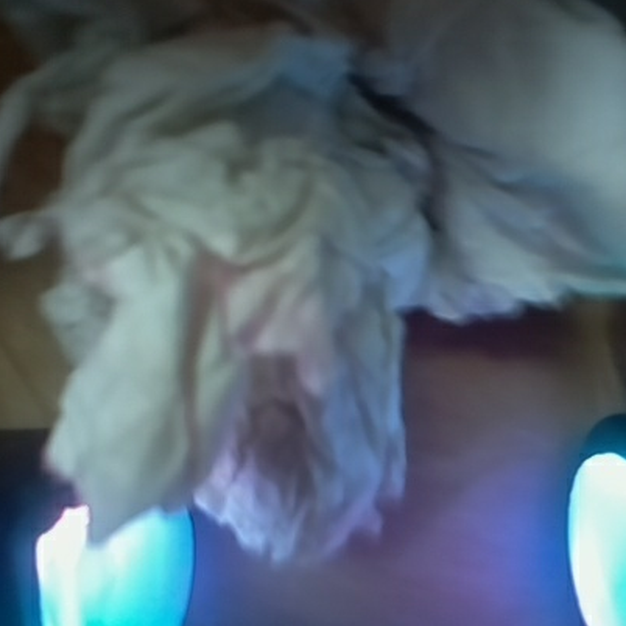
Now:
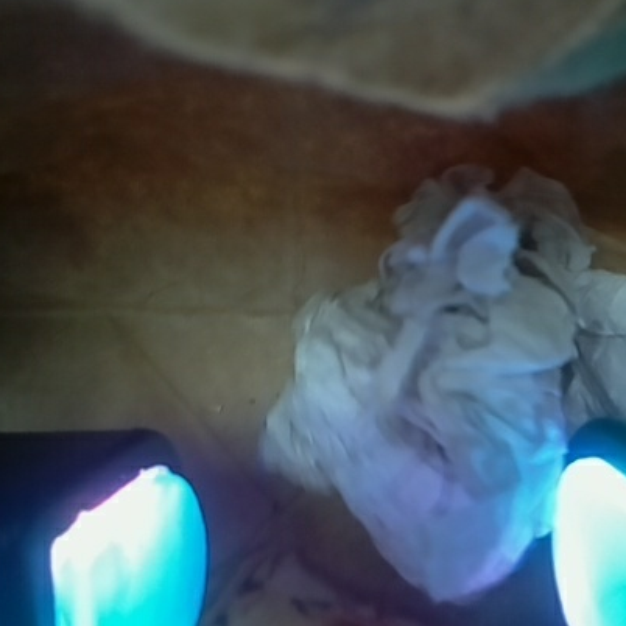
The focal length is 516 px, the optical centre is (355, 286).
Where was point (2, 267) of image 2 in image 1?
out of view
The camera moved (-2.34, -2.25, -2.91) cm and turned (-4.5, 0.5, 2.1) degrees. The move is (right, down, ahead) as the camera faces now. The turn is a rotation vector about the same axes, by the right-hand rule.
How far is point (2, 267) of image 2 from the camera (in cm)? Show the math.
Match in image 1: out of view, so can't triangulate
Estimated depth ≈ 9.1 cm
